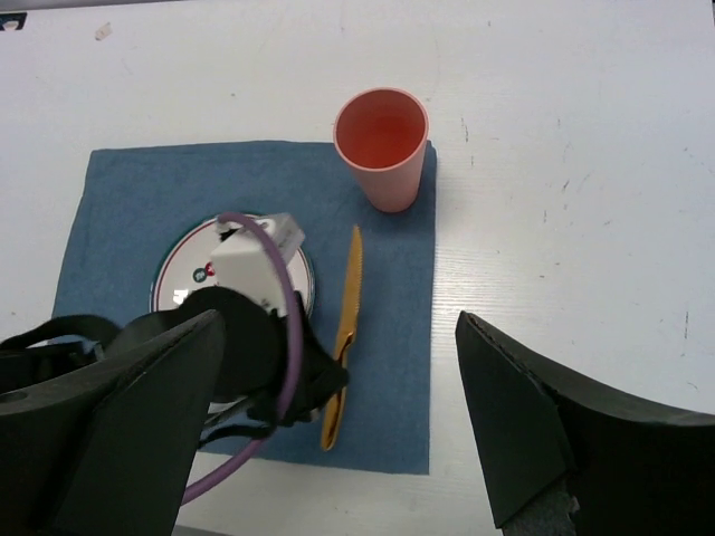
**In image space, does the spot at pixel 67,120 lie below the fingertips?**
No.

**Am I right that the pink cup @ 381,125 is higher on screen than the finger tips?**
Yes.

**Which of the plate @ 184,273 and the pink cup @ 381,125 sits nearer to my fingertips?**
Closest is the pink cup.

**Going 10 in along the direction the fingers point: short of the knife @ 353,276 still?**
No

